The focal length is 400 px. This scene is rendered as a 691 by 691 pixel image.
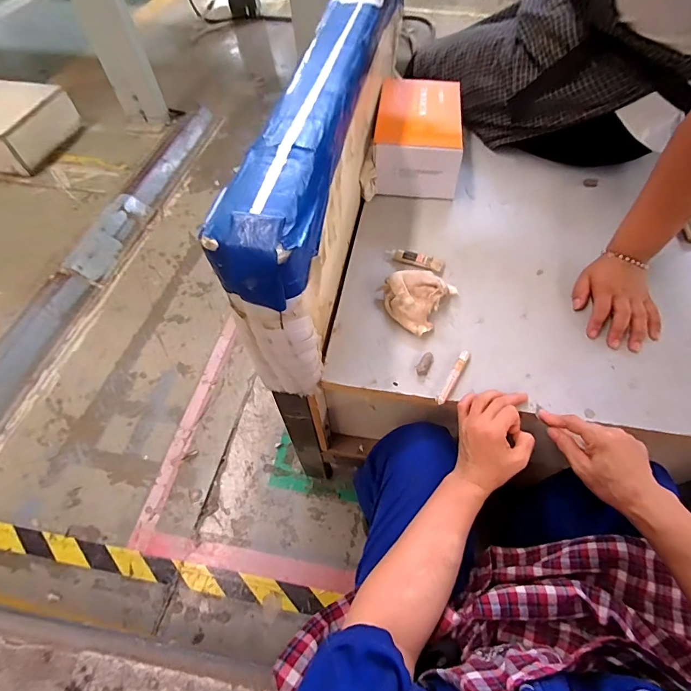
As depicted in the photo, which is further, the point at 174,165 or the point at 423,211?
the point at 174,165

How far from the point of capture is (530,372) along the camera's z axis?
53.5 centimetres

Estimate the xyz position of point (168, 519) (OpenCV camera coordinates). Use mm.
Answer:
(-411, 407, 944)

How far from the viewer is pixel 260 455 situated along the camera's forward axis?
3.325 ft

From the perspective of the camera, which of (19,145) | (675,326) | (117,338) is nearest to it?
(675,326)

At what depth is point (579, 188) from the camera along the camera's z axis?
2.450 ft

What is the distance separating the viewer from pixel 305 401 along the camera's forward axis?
0.60 m

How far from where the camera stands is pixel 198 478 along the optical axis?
0.99m

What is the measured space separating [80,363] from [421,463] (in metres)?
1.10

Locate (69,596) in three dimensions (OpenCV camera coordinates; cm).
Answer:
(-58.2, 53.4, 86.5)

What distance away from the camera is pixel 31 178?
1716 millimetres

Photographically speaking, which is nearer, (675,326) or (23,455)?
(675,326)

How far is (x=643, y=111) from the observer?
634mm

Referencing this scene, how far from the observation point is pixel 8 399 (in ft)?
3.65

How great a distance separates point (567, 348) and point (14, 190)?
211.4cm

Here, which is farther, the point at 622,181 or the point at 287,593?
the point at 287,593

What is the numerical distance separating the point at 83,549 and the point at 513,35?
1.39 meters

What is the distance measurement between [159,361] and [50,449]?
33.5cm

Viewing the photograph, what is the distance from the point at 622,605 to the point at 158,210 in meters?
1.71

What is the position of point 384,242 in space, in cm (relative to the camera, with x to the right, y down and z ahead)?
(6.9, -17.6, 68.0)

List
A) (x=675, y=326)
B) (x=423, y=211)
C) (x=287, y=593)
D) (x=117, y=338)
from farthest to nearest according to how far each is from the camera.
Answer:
(x=117, y=338)
(x=287, y=593)
(x=423, y=211)
(x=675, y=326)

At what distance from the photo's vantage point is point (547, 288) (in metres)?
0.62

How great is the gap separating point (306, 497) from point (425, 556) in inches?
23.38
